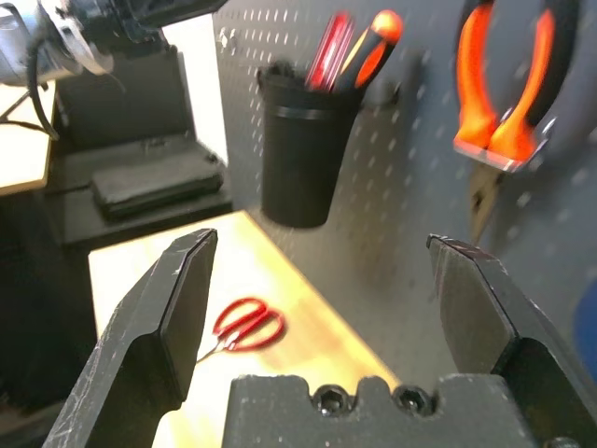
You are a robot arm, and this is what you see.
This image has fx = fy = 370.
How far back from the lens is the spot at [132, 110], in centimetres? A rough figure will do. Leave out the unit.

152

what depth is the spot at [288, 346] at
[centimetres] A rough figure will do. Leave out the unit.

46

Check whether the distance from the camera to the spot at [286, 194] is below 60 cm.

Yes

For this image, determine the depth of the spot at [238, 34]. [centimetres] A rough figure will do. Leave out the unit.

56

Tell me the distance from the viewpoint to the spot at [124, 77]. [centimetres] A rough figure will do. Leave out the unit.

146

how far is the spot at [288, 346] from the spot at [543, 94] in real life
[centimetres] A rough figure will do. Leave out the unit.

38

